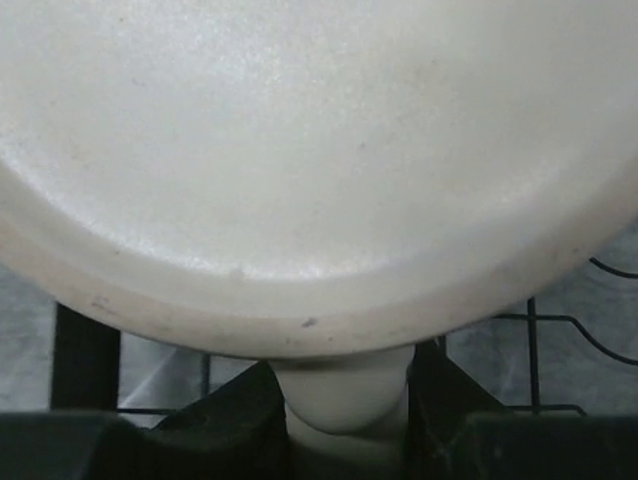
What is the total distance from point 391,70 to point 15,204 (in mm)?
38

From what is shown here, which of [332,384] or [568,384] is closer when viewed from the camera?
[332,384]

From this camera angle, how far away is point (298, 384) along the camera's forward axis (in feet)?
0.24

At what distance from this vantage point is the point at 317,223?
0.182 ft

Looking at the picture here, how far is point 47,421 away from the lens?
3.7 cm

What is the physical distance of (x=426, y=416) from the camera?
76 millimetres

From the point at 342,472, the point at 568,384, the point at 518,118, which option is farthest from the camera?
the point at 568,384

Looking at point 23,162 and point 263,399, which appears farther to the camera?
point 263,399

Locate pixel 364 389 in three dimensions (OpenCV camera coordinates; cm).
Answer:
(0.6, 1.9, 7.1)

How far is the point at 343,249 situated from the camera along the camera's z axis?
0.181ft

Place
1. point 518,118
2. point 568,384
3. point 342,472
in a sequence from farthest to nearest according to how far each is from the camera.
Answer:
1. point 568,384
2. point 342,472
3. point 518,118

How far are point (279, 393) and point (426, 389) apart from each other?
23 mm

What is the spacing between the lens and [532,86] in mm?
53

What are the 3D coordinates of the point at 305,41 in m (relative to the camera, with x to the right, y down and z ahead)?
(-0.001, -0.019, 0.055)

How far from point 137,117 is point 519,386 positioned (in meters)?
0.21

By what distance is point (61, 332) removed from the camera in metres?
0.24

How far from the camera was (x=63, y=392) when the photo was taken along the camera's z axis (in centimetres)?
23.3

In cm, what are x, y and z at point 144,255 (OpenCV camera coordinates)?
(-1.7, 0.1, 5.7)

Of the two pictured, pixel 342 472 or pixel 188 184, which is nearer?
pixel 188 184

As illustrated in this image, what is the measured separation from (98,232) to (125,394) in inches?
7.89

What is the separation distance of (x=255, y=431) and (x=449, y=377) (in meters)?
0.04

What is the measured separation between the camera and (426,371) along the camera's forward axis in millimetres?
95
